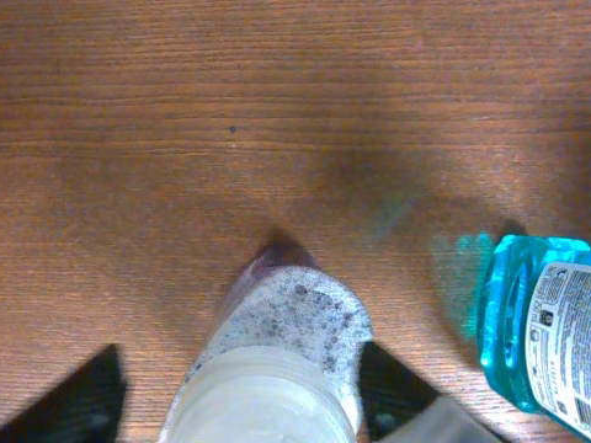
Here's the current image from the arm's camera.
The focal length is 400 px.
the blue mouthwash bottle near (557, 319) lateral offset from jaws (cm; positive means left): -11
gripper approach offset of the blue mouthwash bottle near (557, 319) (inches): 2
